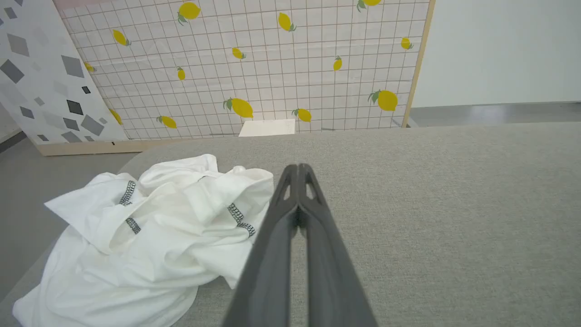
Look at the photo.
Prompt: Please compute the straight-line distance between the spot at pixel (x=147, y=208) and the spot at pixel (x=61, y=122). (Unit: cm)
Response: ~122.4 cm

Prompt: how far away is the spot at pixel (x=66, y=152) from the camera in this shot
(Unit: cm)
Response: Somewhere near 111.3 cm.

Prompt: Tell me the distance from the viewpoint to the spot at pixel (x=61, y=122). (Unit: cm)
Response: 99.2 cm, roughly.

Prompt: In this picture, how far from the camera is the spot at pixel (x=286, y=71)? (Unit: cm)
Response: About 83.3 cm from the camera.

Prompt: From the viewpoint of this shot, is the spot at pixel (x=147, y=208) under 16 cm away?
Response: No

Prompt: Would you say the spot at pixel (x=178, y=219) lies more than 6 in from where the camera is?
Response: Yes

